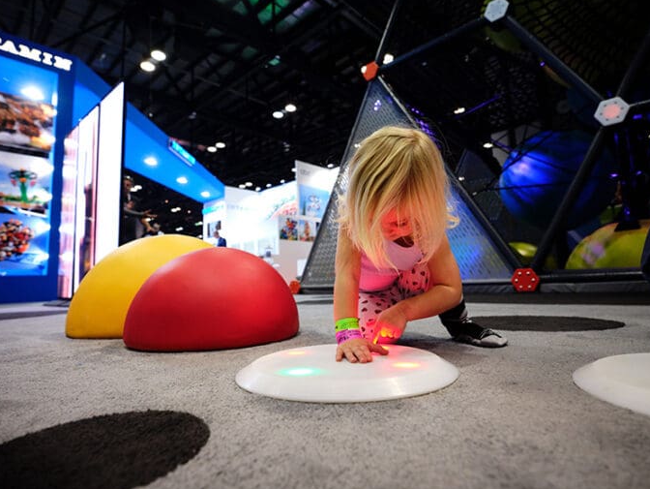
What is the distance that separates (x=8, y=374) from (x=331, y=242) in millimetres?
2539

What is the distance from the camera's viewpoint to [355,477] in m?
0.44

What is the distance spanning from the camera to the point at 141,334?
135 centimetres

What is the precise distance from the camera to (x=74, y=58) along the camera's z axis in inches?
200

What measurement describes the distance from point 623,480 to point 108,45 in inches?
360

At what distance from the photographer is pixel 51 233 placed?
5.00 m

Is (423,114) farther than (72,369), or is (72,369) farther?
(423,114)

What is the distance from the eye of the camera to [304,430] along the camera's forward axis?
1.91 ft

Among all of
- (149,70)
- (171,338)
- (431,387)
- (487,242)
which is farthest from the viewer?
(149,70)

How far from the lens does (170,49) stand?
7191mm

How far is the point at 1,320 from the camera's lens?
106 inches

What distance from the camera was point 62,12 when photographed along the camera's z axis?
615cm

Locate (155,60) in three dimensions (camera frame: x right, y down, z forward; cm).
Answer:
(-297, -322, 630)

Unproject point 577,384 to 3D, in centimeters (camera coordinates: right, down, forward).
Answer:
(52, 29, 74)

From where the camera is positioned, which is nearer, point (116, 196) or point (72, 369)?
point (72, 369)

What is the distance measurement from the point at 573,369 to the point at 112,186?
421 centimetres

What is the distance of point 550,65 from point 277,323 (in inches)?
98.7

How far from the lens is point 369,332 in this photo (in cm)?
124

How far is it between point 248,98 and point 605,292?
802 cm

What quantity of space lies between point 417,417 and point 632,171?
3.06m

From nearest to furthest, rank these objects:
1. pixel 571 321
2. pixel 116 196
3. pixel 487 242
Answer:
1. pixel 571 321
2. pixel 487 242
3. pixel 116 196

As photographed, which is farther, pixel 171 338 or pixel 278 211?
pixel 278 211

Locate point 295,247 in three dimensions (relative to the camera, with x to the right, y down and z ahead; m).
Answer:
(-0.60, 0.06, 7.46)
